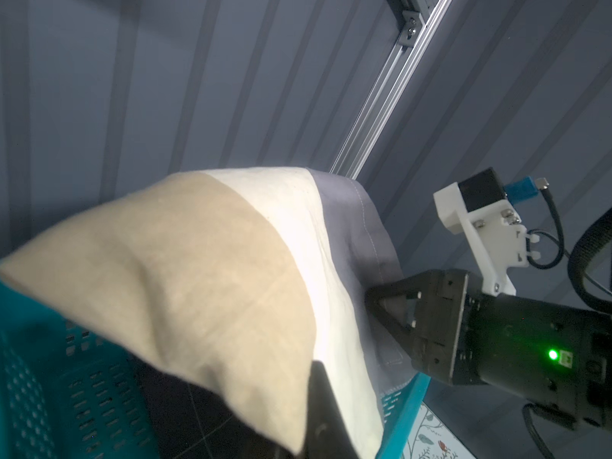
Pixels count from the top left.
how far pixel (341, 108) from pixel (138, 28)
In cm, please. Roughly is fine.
29 cm
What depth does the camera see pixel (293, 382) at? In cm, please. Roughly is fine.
7 cm
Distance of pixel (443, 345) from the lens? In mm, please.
160 mm
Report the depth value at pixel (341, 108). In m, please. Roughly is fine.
0.41 m
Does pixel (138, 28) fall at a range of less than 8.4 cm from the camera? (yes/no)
No
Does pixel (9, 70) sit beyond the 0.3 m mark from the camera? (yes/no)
No
